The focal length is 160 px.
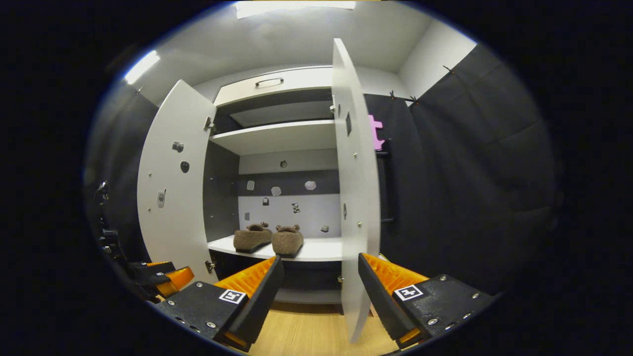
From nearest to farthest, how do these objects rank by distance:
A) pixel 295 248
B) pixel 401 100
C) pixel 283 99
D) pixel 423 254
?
1. pixel 295 248
2. pixel 283 99
3. pixel 423 254
4. pixel 401 100

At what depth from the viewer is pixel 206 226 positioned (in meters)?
0.45

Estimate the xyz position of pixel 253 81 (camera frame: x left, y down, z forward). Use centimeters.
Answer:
(25.9, -46.8, 48.2)

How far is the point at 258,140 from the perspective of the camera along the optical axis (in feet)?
1.82

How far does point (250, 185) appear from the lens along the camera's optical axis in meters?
0.71

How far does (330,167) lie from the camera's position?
0.68 metres

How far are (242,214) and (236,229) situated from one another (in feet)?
0.30

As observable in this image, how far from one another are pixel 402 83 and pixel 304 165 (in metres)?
1.81

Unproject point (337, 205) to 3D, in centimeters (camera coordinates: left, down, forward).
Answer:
(-8.5, 11.6, 65.9)

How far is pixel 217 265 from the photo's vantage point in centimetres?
43.6

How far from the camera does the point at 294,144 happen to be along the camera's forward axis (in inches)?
24.63

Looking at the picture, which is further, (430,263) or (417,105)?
(417,105)

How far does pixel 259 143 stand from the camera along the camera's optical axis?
591mm

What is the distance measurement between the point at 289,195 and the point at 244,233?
0.31 meters

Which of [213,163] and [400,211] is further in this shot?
[400,211]

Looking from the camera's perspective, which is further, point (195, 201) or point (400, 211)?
point (400, 211)

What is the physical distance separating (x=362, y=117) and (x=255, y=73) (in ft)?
6.42

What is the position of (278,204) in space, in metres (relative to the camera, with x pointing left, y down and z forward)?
(0.171, 0.117, 0.682)

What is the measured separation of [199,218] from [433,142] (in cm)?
120.2

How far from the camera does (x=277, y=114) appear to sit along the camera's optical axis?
2.063 feet

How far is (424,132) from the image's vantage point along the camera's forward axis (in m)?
0.79

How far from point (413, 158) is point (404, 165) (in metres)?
0.08

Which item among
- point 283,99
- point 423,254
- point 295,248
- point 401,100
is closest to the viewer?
point 295,248
